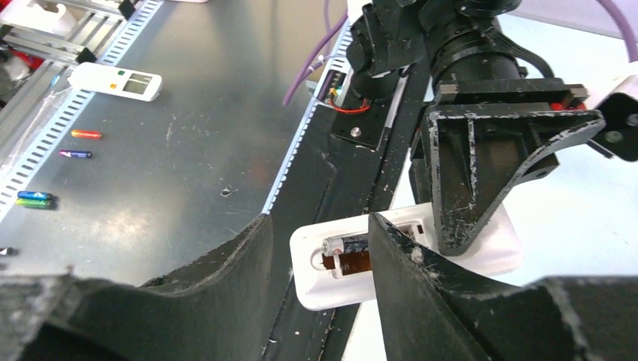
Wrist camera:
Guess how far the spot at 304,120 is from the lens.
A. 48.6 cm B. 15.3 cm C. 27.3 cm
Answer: A
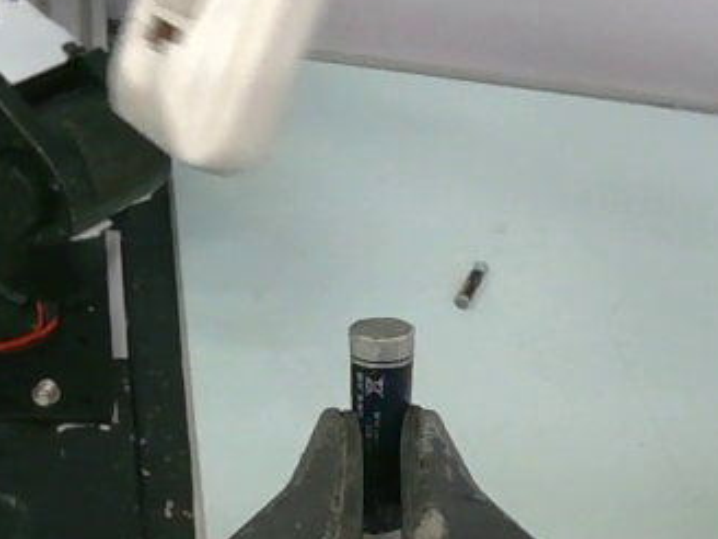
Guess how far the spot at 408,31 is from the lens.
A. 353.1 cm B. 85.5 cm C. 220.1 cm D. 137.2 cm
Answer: B
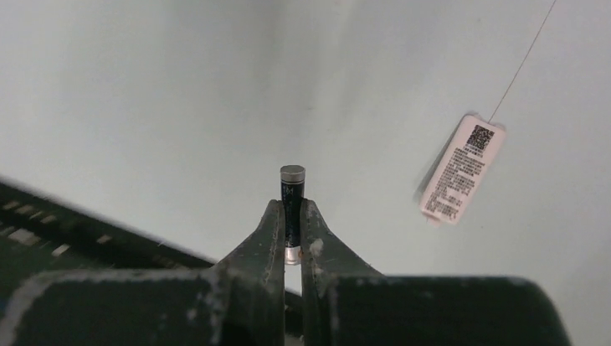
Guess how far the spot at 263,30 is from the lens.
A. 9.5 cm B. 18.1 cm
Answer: B
